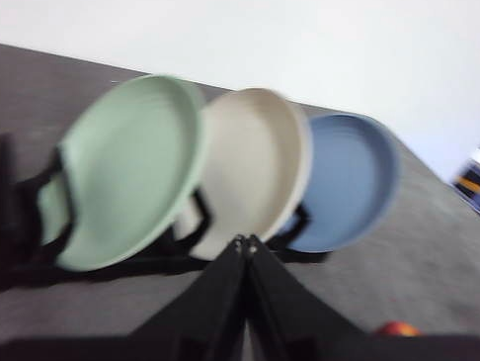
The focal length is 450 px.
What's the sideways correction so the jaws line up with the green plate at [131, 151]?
left: 11.6 centimetres
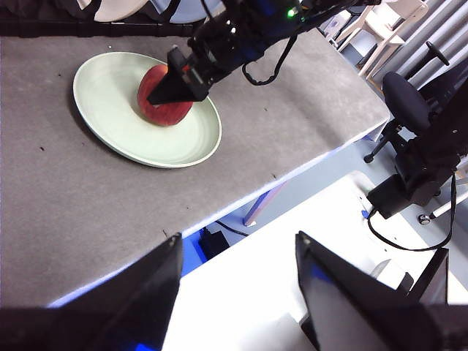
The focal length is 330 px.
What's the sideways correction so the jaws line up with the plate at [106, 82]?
left: 18.0 centimetres
